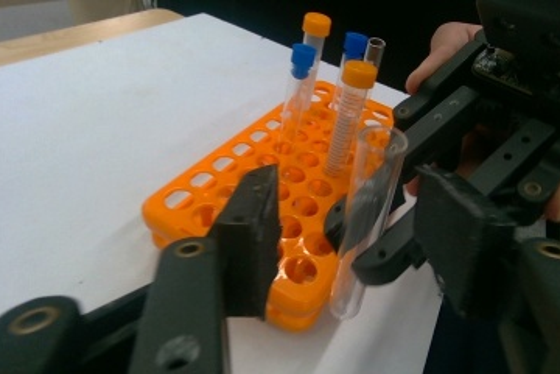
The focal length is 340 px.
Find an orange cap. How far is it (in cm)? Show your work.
Pixel: (361, 72)
Edges: (343, 74), (375, 74)
Span in the image = 375 - 343 = 32 px
True span ≈ 2.0 cm
Distance from the camera = focal length · true span / span in the image = 340 · 2.0 / 32 = 21.2 cm
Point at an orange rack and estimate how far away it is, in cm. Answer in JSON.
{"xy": [182, 208], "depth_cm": 20.9}
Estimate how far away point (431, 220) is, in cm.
9.2
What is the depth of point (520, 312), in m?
0.07
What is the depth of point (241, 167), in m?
0.24
